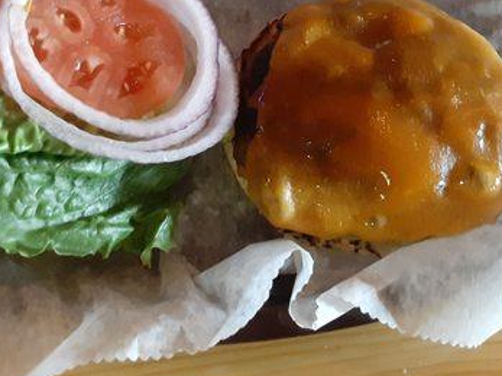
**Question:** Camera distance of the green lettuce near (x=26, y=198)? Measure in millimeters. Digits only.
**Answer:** 547

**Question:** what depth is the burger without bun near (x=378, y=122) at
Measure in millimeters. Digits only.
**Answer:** 545

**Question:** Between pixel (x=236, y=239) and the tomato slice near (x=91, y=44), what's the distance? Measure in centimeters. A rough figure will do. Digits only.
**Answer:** 11

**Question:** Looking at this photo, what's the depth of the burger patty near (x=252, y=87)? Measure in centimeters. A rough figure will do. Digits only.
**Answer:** 58

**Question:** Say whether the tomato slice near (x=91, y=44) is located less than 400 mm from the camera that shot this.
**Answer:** no

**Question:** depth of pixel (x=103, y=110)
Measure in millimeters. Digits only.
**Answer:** 538

